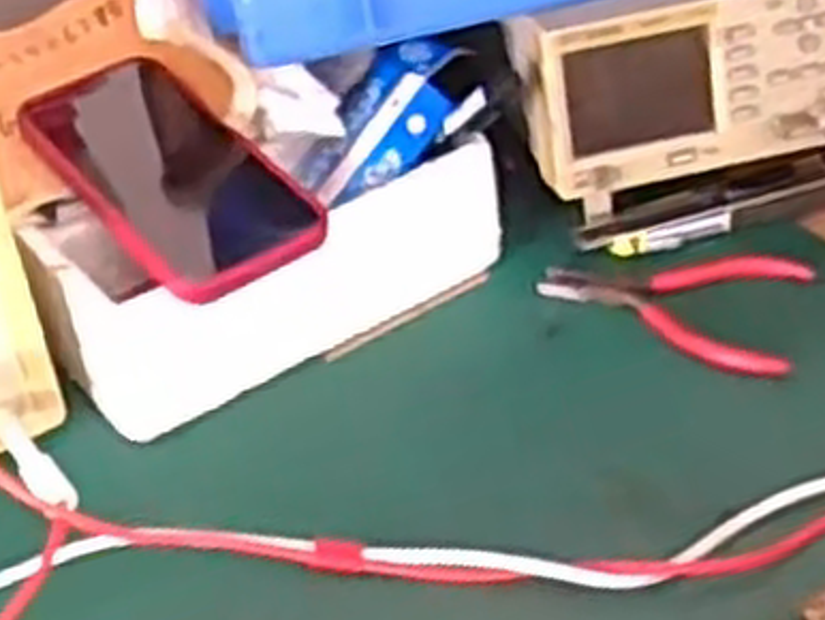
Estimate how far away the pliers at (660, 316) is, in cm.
71.6
